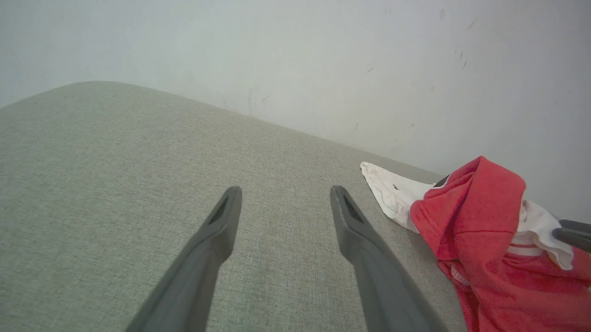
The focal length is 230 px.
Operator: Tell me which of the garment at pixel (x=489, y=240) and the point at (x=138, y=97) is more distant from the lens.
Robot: The point at (x=138, y=97).
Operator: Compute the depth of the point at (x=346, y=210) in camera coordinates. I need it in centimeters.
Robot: Approximately 8.8 cm.
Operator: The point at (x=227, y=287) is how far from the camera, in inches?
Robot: Approximately 6.2 in.
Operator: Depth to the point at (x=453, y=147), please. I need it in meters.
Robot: Approximately 0.573 m.
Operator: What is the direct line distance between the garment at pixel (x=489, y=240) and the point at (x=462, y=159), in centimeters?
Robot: Approximately 50.0 cm.
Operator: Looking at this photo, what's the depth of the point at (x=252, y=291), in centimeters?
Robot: Approximately 16.0 cm.
